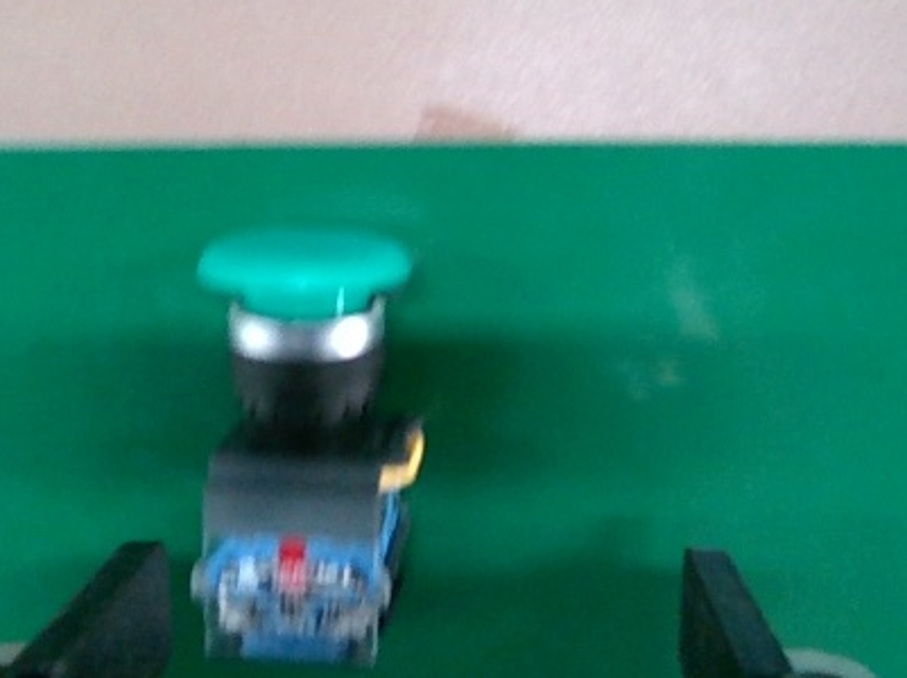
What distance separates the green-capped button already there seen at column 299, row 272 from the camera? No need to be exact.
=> 6 inches
